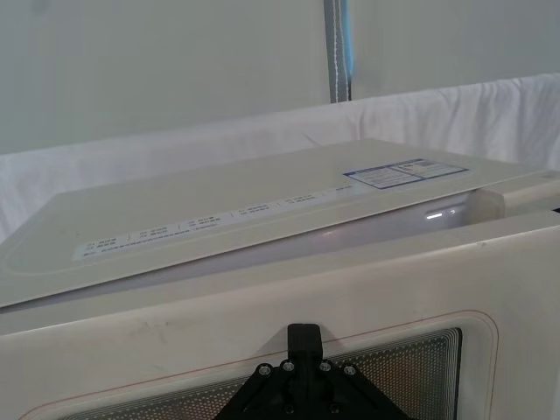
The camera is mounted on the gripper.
As for pixel <381, 341> and pixel <373, 115>, the farther away is pixel <373, 115>.
As for pixel <390, 132> and pixel <129, 143>, the farther away is pixel <390, 132>.
As for pixel <70, 42> and pixel <472, 316>, the farther away is pixel <70, 42>.
